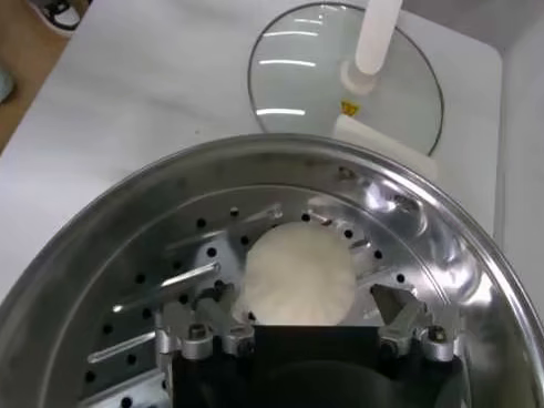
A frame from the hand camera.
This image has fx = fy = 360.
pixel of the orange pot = No orange pot in this image
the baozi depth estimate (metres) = 0.22
